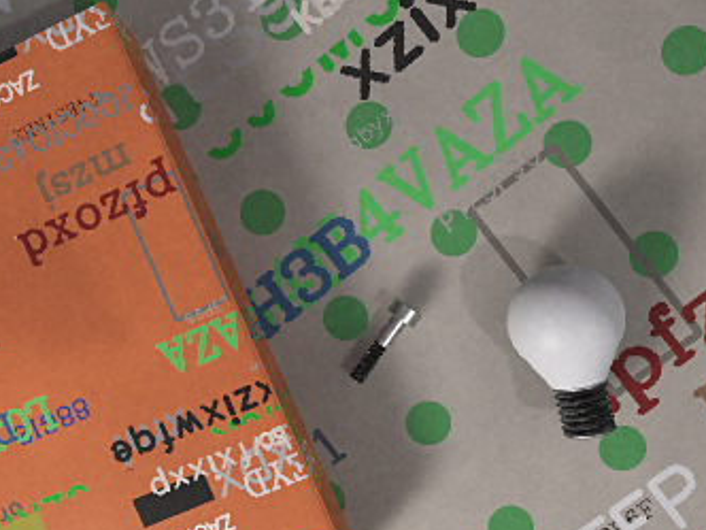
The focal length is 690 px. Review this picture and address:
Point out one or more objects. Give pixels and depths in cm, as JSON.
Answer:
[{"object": "book", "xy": [54, 373], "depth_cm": 21.9}, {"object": "bolt", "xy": [385, 337], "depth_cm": 24.2}, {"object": "bulb", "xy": [570, 341], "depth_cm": 21.6}]

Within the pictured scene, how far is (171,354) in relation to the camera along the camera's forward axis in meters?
0.219

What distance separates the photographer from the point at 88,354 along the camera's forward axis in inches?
8.61

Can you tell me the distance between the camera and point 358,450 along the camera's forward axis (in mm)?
249

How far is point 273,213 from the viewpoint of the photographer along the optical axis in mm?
251

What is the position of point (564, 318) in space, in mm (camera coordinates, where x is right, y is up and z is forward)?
(63, -17, 216)

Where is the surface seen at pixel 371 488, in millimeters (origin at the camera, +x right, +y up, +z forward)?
(6, -82, 249)

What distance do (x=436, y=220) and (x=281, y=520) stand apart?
0.381 ft

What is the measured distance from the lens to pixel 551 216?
252 millimetres

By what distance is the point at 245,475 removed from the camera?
0.716ft

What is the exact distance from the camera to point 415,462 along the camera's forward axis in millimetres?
249

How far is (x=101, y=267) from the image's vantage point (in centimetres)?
22.0
